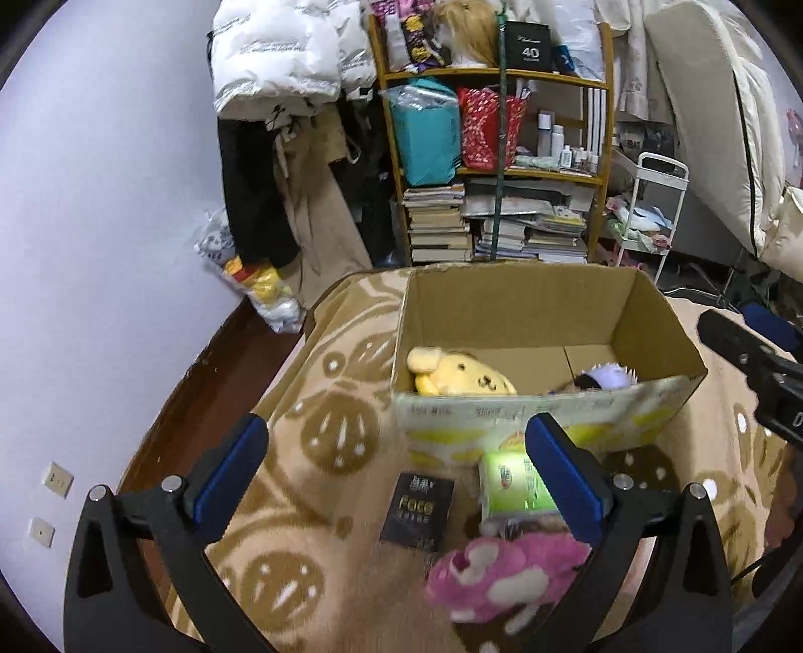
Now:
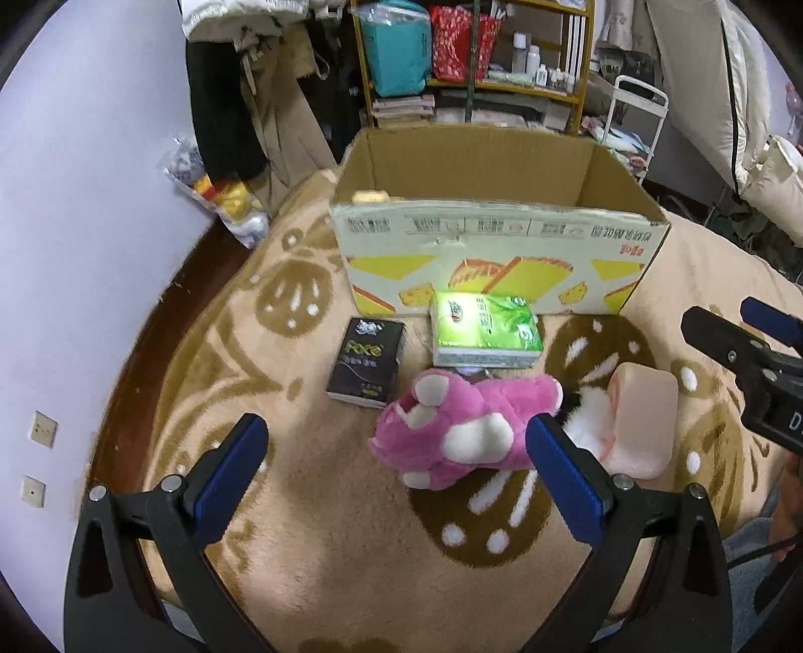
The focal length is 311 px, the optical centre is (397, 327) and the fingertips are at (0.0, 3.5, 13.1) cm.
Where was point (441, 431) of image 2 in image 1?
[488, 585]
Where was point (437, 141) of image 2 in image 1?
[483, 280]
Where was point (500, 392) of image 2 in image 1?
[541, 551]
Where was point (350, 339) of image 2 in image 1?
[402, 494]
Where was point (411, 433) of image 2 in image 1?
[462, 588]
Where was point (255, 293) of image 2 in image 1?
[299, 424]
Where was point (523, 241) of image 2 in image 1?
[573, 416]
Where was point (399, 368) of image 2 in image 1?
[449, 519]
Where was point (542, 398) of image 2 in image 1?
[577, 553]
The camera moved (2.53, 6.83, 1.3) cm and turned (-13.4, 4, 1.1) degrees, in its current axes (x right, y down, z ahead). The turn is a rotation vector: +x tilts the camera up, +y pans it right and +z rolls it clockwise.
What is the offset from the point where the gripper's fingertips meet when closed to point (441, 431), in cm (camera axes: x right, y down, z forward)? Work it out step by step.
In image 1: (488, 585)
Lens distortion: too large to triangulate
Depth by eye ≈ 16.6 cm
Right of the camera ≈ 2.5 cm
Down from the camera ≈ 5.8 cm
Offset = (right, down, depth) - fingertips = (2.5, 5.8, 16.6) - (0.0, 3.5, 13.1) = (2.5, 2.3, 3.5) cm
Would closing now pinch that exact spot? no
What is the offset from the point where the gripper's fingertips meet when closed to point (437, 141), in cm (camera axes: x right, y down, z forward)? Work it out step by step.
In image 1: (483, 280)
Lens distortion: too large to triangulate
Depth by eye ≈ 25.4 cm
Right of the camera ≈ 3.8 cm
Down from the camera ≈ -17.6 cm
Offset = (right, down, depth) - fingertips = (3.8, -17.6, 25.4) - (0.0, 3.5, 13.1) = (3.8, -21.1, 12.3) cm
Would closing now pinch that exact spot? no
